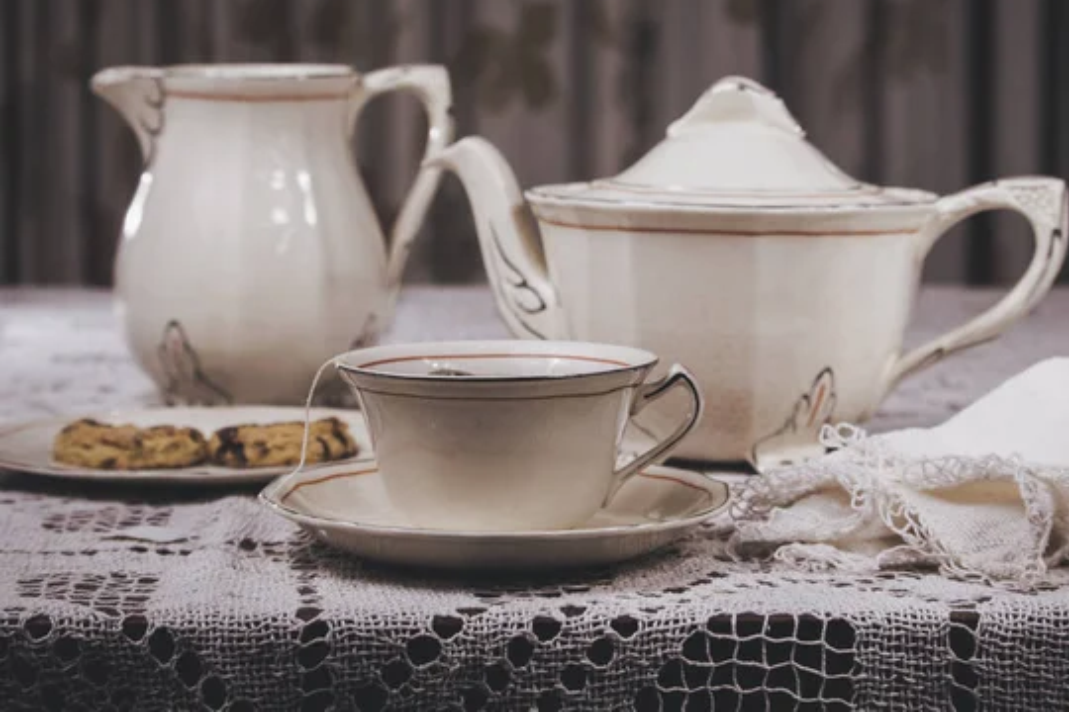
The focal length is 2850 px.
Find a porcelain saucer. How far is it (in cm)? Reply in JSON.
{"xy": [596, 542], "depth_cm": 88.5}
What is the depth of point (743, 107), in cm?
112.2
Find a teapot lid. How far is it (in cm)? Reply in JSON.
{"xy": [741, 161], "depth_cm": 110.0}
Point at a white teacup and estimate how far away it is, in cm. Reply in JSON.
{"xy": [505, 428], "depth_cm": 89.2}
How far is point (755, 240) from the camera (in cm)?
106.3
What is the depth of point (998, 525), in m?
0.911
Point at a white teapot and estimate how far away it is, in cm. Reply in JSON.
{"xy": [743, 267], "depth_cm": 106.6}
